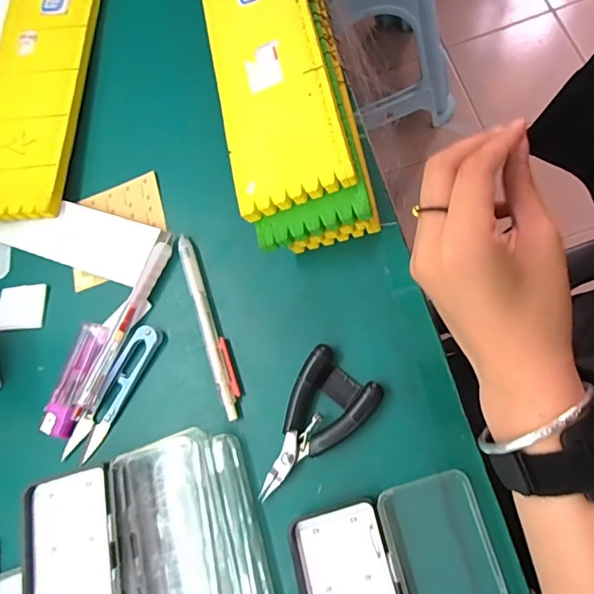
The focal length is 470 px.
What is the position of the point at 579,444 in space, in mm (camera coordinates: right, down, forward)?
(136, 70, 218)

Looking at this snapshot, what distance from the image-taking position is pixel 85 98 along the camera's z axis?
428mm

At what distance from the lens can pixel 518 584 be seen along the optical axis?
0.868 feet

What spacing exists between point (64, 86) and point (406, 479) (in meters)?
0.423

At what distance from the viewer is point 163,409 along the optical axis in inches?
13.83

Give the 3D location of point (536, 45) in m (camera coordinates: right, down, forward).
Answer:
(0.668, -0.699, 1.172)

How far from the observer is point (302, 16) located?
0.329 meters

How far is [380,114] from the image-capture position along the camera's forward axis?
106.0 cm

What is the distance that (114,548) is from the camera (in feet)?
1.006

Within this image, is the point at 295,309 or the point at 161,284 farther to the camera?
the point at 161,284

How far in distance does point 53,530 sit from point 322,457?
16.7 centimetres

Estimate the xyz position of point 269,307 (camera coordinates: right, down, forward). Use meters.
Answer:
(-0.017, 0.007, 0.345)

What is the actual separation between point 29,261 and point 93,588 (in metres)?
0.240

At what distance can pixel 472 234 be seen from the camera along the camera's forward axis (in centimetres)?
20.7

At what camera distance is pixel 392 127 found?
1153 mm

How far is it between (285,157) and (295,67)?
0.235ft

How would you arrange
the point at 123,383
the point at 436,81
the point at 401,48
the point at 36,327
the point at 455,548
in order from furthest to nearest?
the point at 401,48
the point at 436,81
the point at 36,327
the point at 123,383
the point at 455,548

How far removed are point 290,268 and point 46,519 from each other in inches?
8.42

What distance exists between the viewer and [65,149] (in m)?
0.410

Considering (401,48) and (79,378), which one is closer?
(79,378)

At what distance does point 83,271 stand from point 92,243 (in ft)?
0.075

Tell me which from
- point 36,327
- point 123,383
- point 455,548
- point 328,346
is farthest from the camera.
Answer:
point 36,327

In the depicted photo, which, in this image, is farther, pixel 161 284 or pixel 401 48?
pixel 401 48
